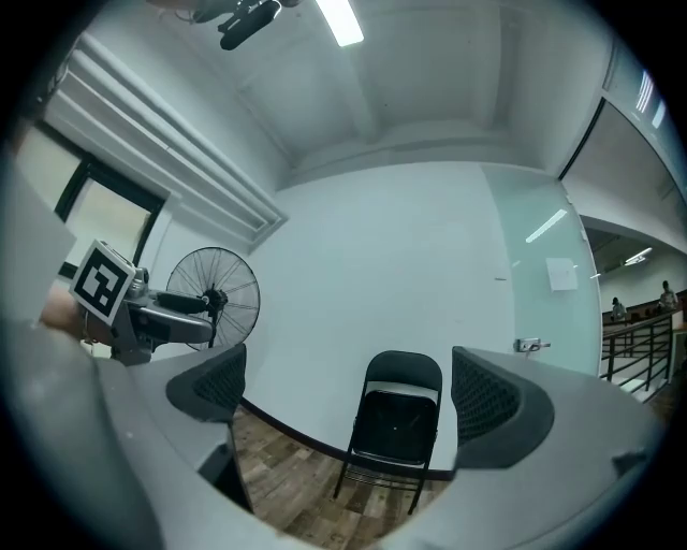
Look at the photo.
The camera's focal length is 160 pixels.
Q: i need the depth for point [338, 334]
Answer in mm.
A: around 1112mm
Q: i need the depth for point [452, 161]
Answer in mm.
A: around 1175mm
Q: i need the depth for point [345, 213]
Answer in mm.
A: around 1426mm
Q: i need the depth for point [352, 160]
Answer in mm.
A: around 1812mm
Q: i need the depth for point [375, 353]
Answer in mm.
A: around 981mm
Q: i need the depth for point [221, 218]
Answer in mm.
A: around 1557mm
